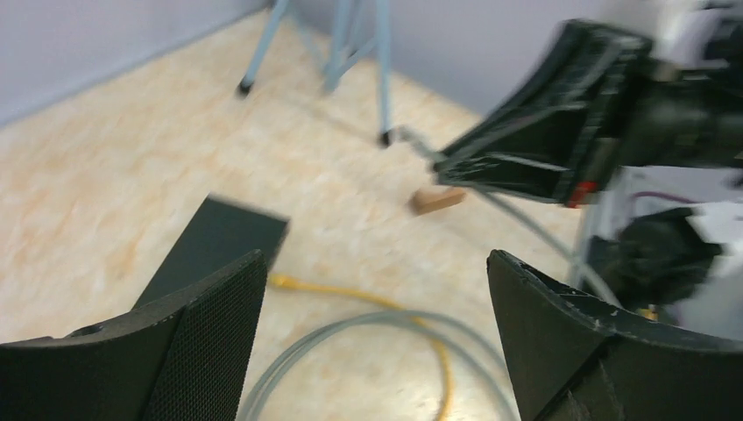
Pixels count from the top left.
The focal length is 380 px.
Distance from the claw tips to the wooden block at (429,201) is estimated at 36.6 centimetres.
